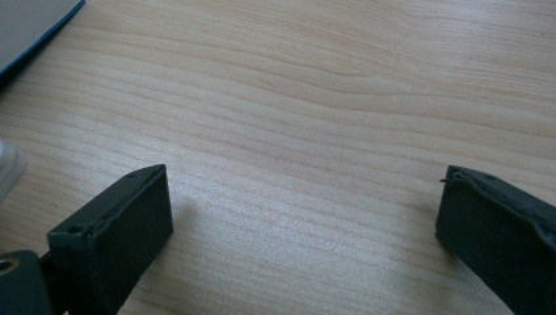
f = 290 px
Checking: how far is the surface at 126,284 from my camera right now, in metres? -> In this image, the depth of the surface at 126,284 is roughly 0.065 metres.
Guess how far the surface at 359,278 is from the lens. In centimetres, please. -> The surface at 359,278 sits 9.0 centimetres from the camera.
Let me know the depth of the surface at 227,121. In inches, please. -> Along the camera's viewing axis, the surface at 227,121 is 4.6 inches out.
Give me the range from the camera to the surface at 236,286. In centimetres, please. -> In this image, the depth of the surface at 236,286 is roughly 8.9 centimetres.
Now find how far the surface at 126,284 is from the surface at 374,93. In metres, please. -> The distance of the surface at 374,93 from the surface at 126,284 is about 0.111 metres.
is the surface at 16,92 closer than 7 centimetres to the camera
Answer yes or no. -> no
